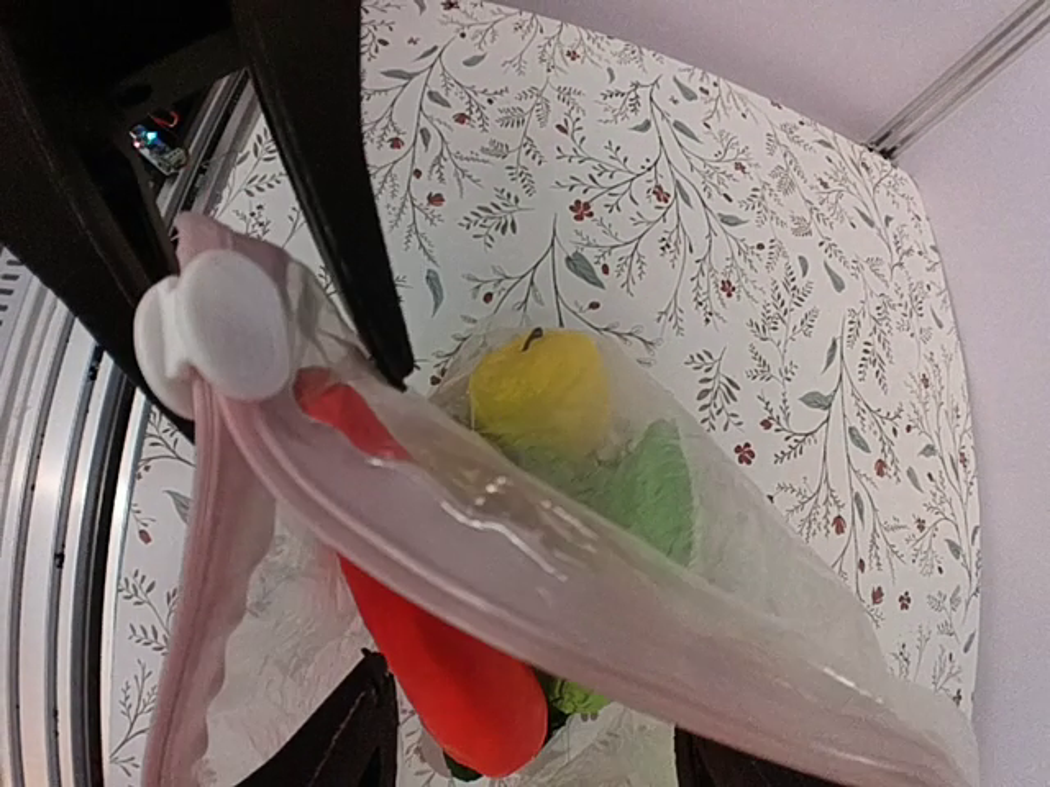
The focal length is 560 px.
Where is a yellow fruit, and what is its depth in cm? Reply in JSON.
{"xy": [542, 386], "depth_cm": 27.1}
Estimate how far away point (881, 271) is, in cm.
47.4
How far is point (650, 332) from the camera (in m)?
0.372
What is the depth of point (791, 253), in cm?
43.8
